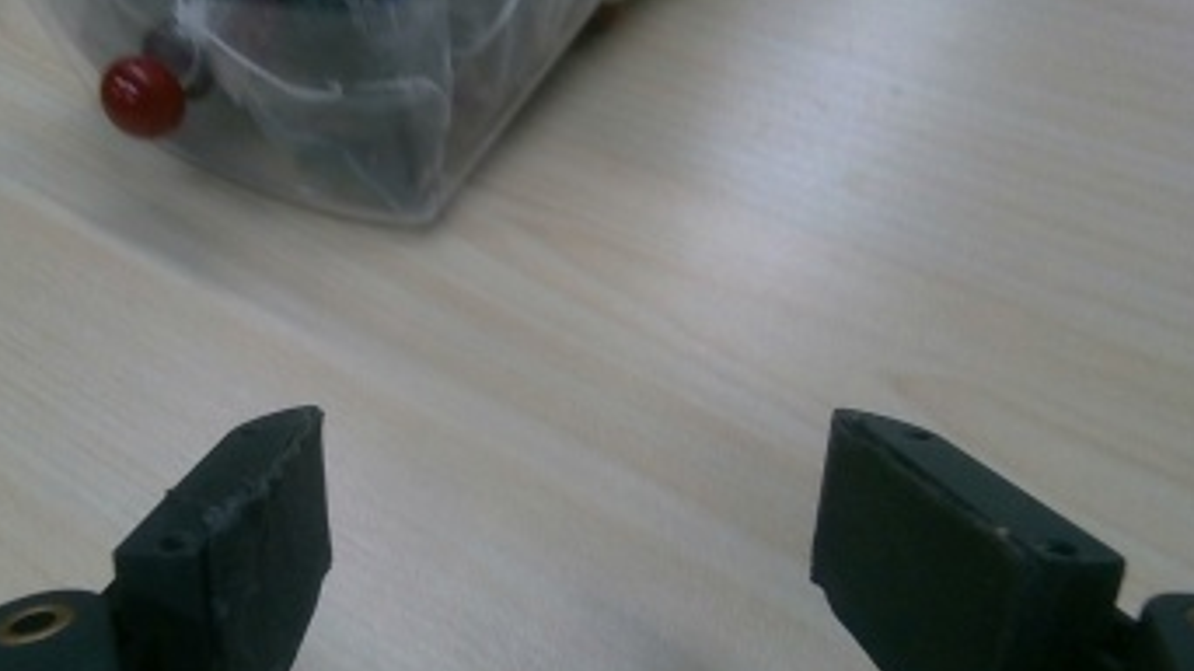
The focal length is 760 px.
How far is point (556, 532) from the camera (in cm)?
14.4
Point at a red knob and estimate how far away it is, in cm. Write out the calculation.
Pixel: (141, 85)
Edge pixels: (102, 96), (183, 96)
Size in pixels = 183 − 102 = 81 px
Real size ≈ 1.7 cm
Distance from the camera = focal length × real size ÷ size in pixels = 760 × 1.7 ÷ 81 = 16.0 cm
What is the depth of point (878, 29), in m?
0.259
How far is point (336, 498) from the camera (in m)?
0.147
